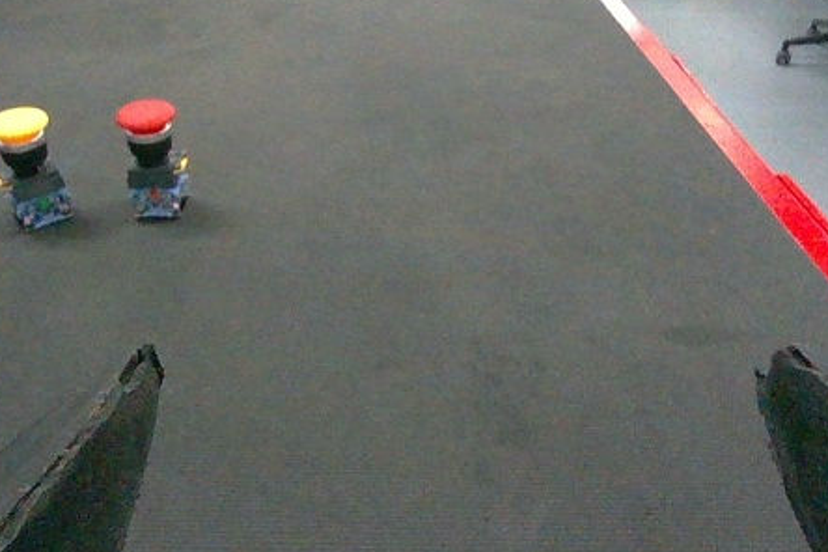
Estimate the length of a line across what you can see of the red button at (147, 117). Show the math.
Physical size ≈ 3.9 cm
Endpoints: (116, 117), (176, 117)
Apparent size = 176 - 116 = 60 px
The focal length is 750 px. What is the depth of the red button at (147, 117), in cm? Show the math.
Depth = focal length · physical size / apparent size = 750 · 3.9 / 60 = 48.8 cm
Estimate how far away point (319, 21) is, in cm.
92.2
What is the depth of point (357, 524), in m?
0.322
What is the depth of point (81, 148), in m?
0.620
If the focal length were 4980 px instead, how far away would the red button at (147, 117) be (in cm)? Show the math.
Depth = focal length · physical size / apparent size = 4980 · 3.9 / 60 = 323.7 cm
